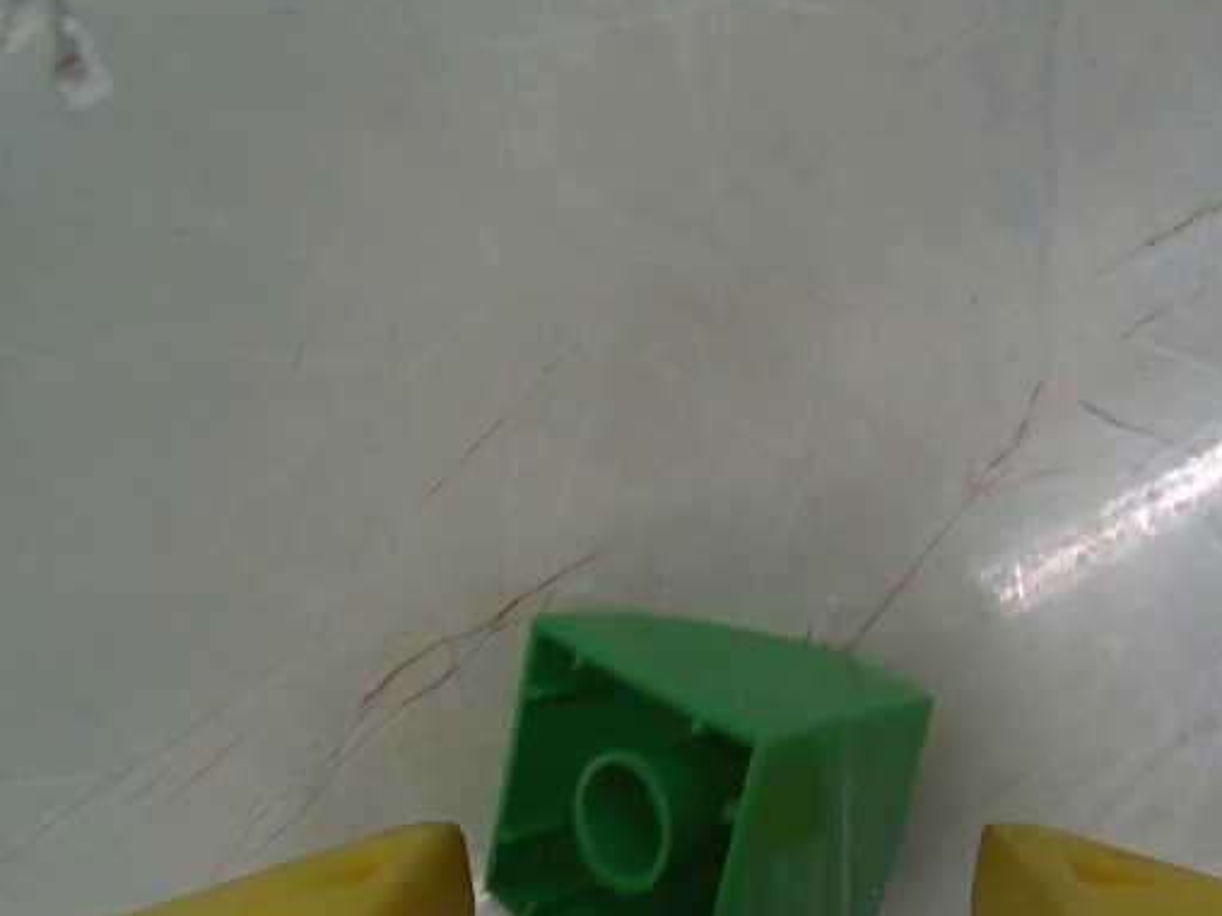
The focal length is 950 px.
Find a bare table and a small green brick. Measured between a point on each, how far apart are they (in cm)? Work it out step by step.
Bare table: at (562, 300), depth ≈ 9.9 cm
Small green brick: at (695, 866), depth ≈ 9.1 cm
Offset across the image ≈ 5.8 cm
Depth offset = 9.9 - 9.1 = 0.8 cm
Straight-line distance = √(offset across the image² + depth offset²) = √(5.8² + 0.8²) = 5.9 cm
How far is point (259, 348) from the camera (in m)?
0.099
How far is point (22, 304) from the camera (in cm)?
9.8
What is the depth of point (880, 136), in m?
0.098
